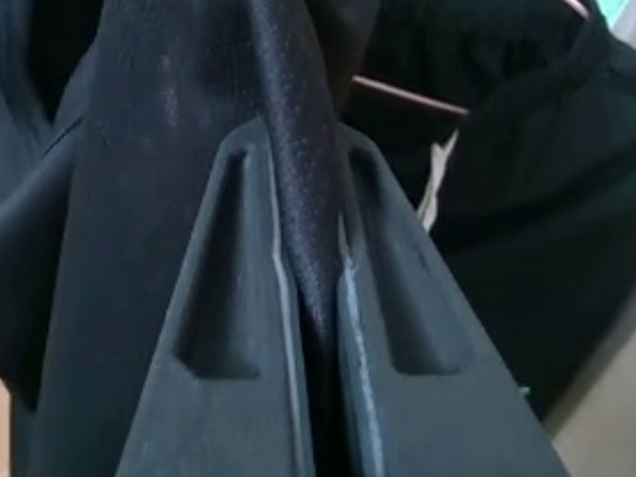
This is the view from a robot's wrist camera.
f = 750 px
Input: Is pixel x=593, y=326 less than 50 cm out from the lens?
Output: nope
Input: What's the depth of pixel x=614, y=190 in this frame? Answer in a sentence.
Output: The camera is separated from pixel x=614, y=190 by 59.0 cm.
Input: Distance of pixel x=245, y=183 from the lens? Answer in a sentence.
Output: Along the camera's viewing axis, pixel x=245, y=183 is 11.3 cm out.
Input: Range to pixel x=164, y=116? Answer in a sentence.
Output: In camera coordinates, pixel x=164, y=116 has a depth of 14.5 cm.
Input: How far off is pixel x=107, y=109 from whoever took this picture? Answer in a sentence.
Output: From where the picture was taken, pixel x=107, y=109 is about 15.3 cm away.
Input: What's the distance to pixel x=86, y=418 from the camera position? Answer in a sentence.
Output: In camera coordinates, pixel x=86, y=418 has a depth of 16.8 cm.
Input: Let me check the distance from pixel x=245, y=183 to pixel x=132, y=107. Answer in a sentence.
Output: From pixel x=245, y=183 to pixel x=132, y=107 it is 5.0 cm.
